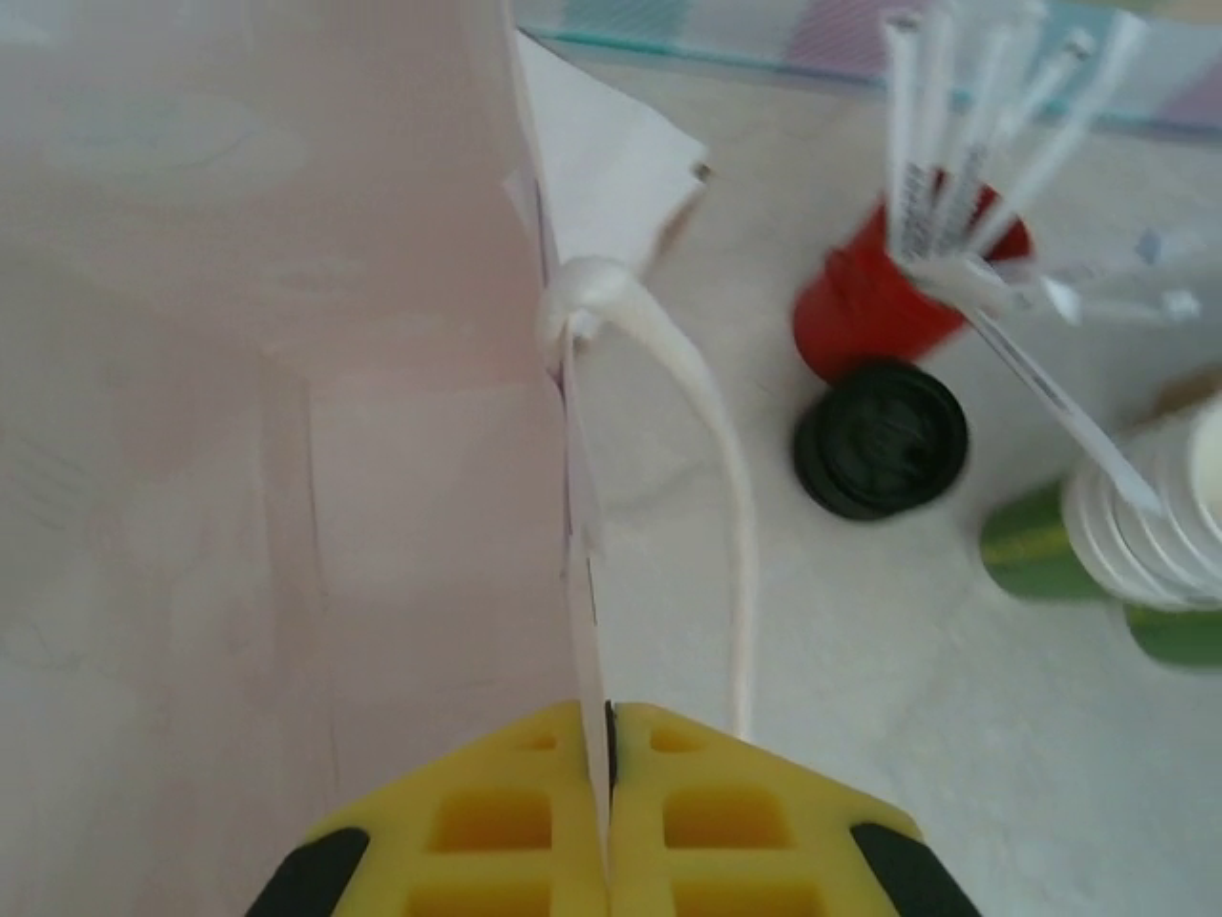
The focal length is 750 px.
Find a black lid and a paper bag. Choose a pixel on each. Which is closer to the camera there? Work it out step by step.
Black lid: at (881, 444), depth ≈ 45.0 cm
Paper bag: at (281, 434), depth ≈ 35.4 cm
Depths: 35.4 < 45.0
Closer to the camera: paper bag
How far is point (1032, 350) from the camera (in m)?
0.55
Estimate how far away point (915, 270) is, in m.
0.38
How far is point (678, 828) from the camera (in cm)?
6.8
